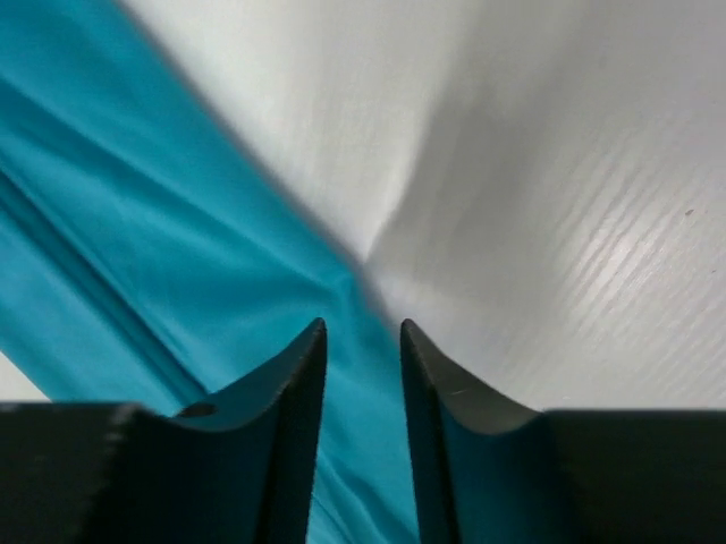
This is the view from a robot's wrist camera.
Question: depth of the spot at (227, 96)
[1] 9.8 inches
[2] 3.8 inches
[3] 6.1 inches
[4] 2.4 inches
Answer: [3]

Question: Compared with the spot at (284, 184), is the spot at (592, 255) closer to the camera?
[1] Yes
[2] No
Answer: [1]

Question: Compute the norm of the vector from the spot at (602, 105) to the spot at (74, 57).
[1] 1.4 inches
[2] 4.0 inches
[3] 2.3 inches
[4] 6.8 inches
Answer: [4]

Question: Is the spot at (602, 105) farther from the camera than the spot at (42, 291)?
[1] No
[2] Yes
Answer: [1]

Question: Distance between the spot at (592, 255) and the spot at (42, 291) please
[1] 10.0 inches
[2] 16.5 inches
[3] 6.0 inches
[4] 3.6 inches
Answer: [1]

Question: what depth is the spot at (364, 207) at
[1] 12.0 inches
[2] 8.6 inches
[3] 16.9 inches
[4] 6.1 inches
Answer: [4]

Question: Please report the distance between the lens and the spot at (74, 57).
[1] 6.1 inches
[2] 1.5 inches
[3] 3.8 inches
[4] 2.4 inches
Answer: [1]

